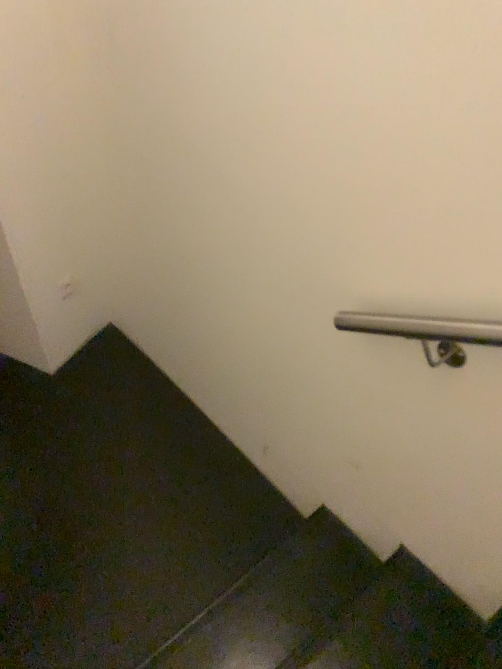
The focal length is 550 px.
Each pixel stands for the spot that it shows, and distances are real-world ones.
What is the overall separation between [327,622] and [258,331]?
0.79m

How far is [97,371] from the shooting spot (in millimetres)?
2398

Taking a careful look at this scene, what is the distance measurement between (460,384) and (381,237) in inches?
12.8

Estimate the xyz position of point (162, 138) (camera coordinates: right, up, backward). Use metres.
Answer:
(-0.24, 0.53, -1.53)

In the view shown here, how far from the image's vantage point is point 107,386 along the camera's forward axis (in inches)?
92.0

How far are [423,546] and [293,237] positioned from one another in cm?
87

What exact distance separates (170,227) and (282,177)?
0.61m

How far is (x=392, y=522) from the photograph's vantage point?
59.1 inches

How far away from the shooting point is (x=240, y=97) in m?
1.20

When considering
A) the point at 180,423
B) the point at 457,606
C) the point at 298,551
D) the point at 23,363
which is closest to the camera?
the point at 457,606

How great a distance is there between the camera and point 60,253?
2.14 metres

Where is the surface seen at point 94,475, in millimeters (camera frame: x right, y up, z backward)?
(-572, -544, -2023)

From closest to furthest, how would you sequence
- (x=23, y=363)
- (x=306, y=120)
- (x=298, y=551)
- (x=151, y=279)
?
(x=306, y=120) → (x=298, y=551) → (x=151, y=279) → (x=23, y=363)

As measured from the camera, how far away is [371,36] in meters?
0.90

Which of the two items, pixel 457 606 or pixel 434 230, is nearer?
pixel 434 230

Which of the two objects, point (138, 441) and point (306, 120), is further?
point (138, 441)

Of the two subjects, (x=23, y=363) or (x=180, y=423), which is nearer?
(x=180, y=423)

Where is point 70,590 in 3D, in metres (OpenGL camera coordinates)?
(-0.56, -0.83, -1.73)

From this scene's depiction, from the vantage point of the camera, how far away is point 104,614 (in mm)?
1682

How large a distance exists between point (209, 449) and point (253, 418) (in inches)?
13.4

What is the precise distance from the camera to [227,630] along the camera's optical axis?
149cm

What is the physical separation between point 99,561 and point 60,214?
123cm

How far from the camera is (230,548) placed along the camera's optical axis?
184 centimetres
